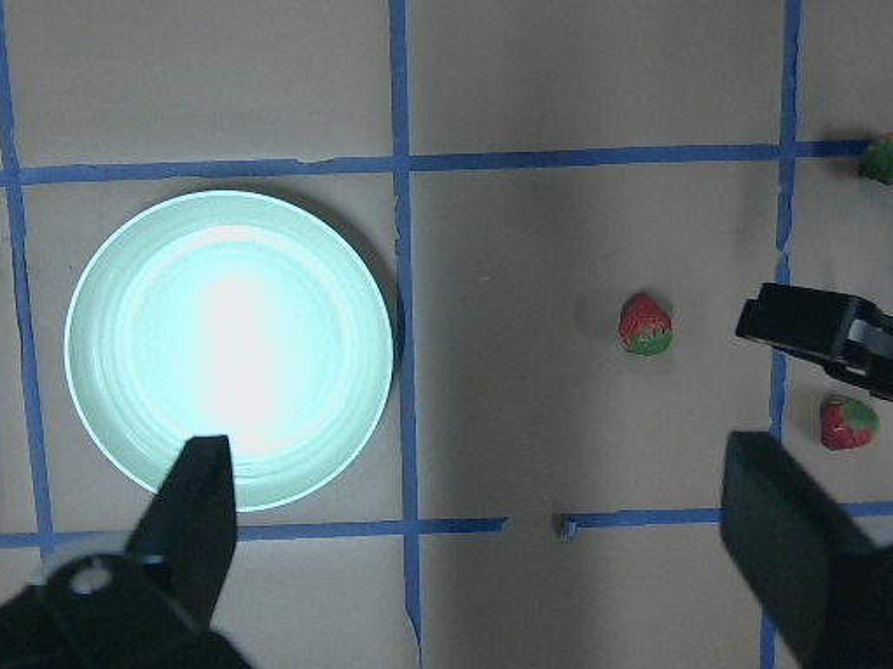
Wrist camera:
- What's the distance between the gripper's fingertips and the plate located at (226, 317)?
- 36.8 cm from the fingertips.
